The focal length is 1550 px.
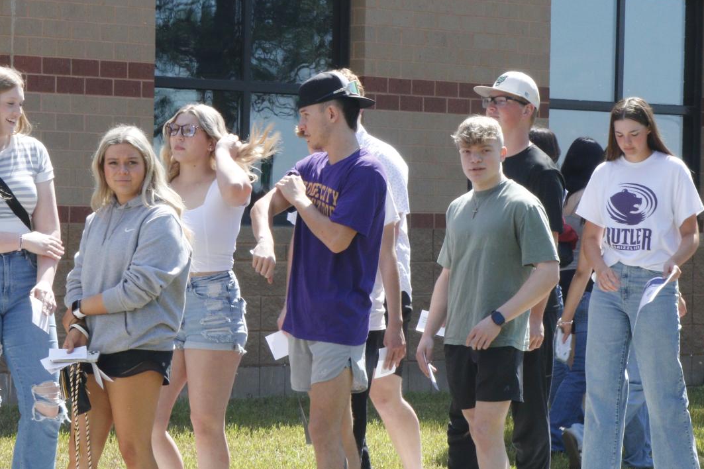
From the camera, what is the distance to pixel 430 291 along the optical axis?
14215 millimetres

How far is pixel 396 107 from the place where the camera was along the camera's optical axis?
45.4 ft

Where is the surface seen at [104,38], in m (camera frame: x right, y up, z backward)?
(-1.97, 1.56, -12.32)

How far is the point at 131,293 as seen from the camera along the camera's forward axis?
20.5ft

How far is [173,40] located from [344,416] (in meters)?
6.91

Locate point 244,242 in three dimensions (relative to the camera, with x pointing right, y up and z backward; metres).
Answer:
(-0.91, -0.06, -13.18)

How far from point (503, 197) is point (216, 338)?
1.47m

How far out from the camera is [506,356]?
23.2ft

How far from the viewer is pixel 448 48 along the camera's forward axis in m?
14.1

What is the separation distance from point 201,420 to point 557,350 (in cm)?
398

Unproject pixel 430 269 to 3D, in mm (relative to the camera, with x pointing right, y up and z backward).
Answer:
(708, -316, -14163)

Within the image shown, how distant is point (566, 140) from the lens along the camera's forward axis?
596 inches

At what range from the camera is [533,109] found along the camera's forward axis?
7944 mm

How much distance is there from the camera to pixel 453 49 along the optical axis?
46.5ft

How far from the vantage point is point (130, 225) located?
6.44 meters

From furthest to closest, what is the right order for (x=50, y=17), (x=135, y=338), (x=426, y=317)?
1. (x=50, y=17)
2. (x=426, y=317)
3. (x=135, y=338)

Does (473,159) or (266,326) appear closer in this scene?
(473,159)

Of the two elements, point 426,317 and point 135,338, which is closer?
point 135,338

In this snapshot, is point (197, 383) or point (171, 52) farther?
point (171, 52)

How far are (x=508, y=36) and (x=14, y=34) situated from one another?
15.8 ft

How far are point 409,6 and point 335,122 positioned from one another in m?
7.53

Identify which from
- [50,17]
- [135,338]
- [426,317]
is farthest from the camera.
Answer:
[50,17]

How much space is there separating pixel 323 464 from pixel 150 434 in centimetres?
75
